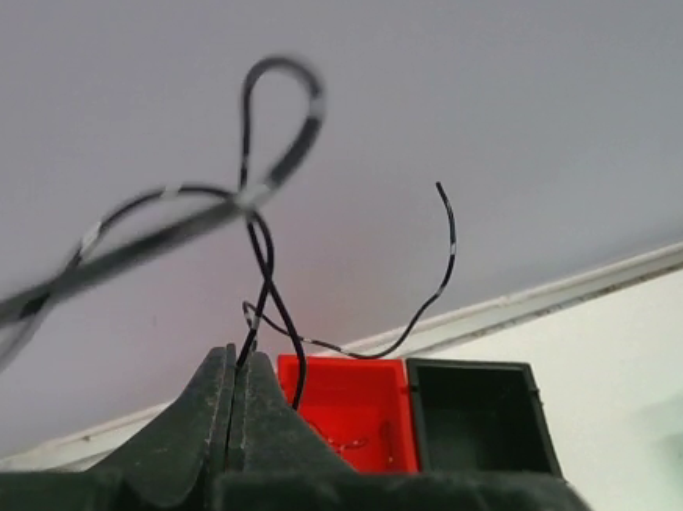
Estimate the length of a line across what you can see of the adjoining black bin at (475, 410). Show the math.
Physical size: about 11.8 cm
Opposite edges: (413, 415), (544, 419)
Apparent size = sqrt((544 - 413)^2 + (419 - 415)^2) = 131 px
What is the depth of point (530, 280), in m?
0.735
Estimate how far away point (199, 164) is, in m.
0.433
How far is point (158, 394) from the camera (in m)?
0.630
